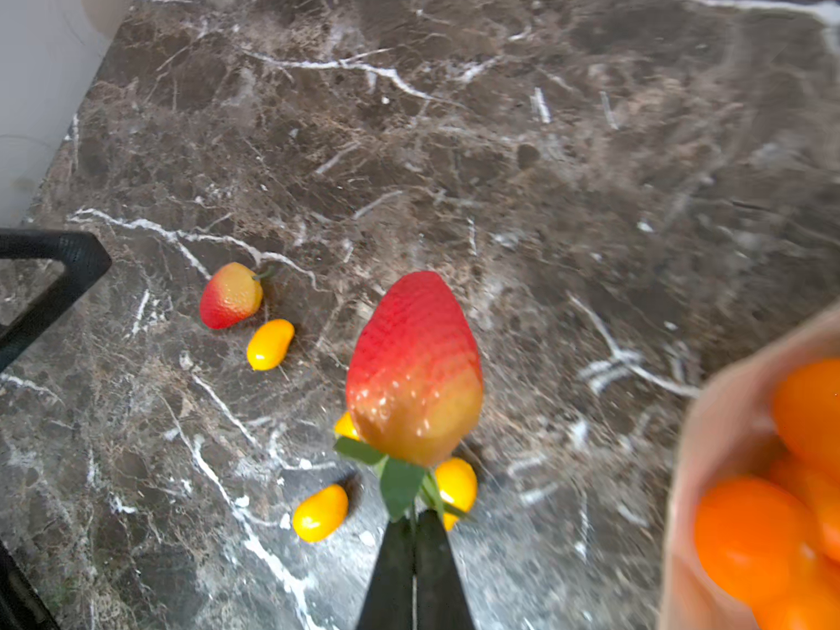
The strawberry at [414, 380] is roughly three centimetres across.
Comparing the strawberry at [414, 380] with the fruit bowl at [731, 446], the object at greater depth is the fruit bowl.
